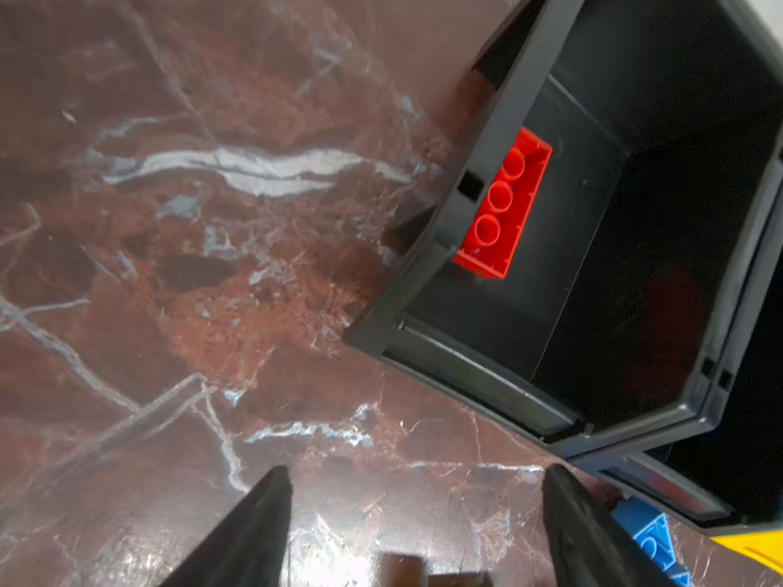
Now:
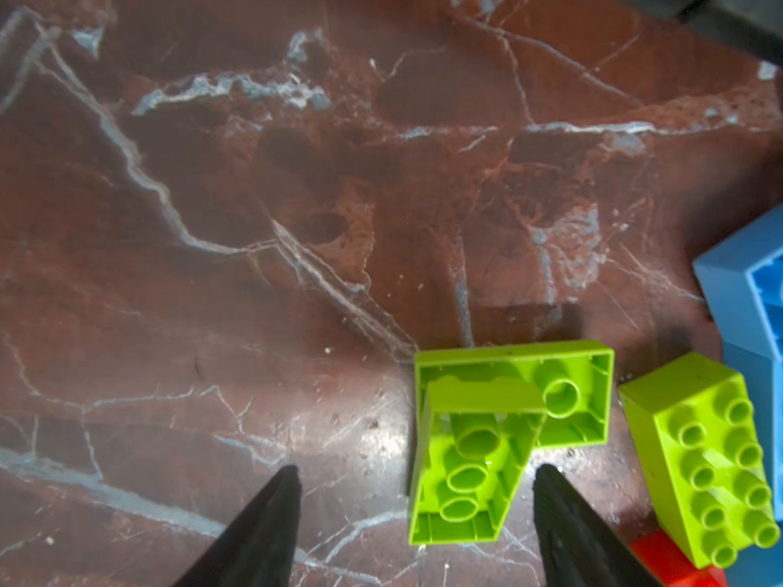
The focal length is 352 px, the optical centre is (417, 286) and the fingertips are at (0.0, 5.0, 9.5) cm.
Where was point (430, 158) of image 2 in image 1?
[423, 479]
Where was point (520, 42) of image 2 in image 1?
[481, 419]
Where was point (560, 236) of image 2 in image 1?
[488, 528]
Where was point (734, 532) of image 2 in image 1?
out of view
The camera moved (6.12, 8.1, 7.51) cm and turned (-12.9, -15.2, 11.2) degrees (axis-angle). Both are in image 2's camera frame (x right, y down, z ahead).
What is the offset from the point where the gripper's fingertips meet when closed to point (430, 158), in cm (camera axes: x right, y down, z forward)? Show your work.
Same point in image 1: (423, 479)
Lens distortion: small, but non-square pixels can throw off triangulation
Depth by eye ≈ 11.0 cm
Right of the camera ≈ 0.4 cm
Down from the camera ≈ -3.8 cm
From the fingertips = (right, down, depth) − fingertips = (0.4, -3.8, 11.0) − (0.0, 5.0, 9.5) = (0.4, -8.8, 1.5) cm
Between the fingers? no
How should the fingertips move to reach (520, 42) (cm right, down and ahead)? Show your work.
Same point in image 1: (481, 419)
Lens distortion: small, but non-square pixels can throw off triangulation
Depth by eye ≈ 10.6 cm
Right of the camera ≈ 3.1 cm
Down from the camera ≈ -6.9 cm
From the fingertips = (right, down, depth) − fingertips = (3.1, -6.9, 10.6) − (0.0, 5.0, 9.5) = (3.1, -11.9, 1.1) cm
Between the fingers? no
